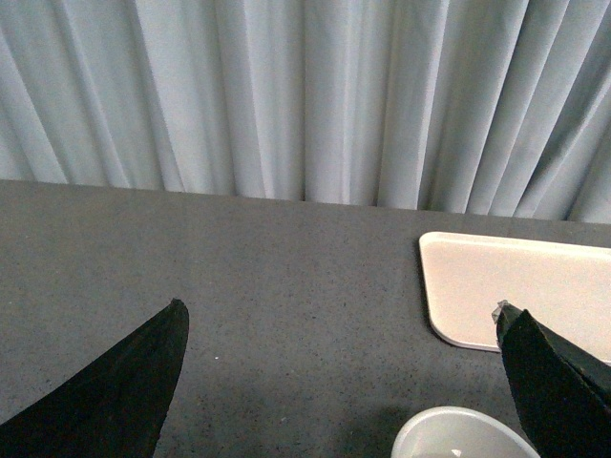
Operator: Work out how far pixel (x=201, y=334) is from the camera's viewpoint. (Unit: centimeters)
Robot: 41.9
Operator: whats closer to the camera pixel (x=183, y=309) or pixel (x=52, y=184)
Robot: pixel (x=183, y=309)
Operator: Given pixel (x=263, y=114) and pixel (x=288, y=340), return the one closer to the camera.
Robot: pixel (x=288, y=340)
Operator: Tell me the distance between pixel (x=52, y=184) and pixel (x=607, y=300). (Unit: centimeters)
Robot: 96.5
